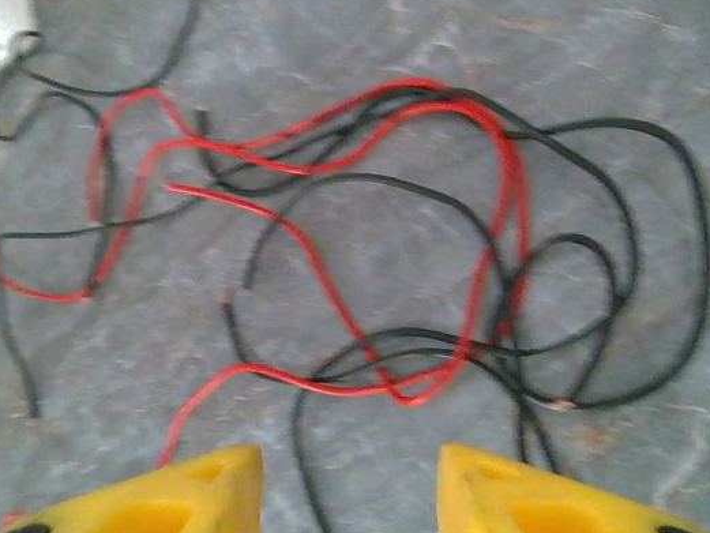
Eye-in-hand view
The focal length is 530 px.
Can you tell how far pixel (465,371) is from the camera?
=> Roughly 20.0 cm from the viewpoint.
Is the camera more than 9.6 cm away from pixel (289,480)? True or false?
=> true
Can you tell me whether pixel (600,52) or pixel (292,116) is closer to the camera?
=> Should be pixel (600,52).
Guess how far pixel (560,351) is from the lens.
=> The camera is 18.6 cm from pixel (560,351).
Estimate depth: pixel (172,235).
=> Approximately 27.8 cm.
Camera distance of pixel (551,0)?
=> Looks like 20.5 cm.
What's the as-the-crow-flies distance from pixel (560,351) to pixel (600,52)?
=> Just about 10.9 cm.
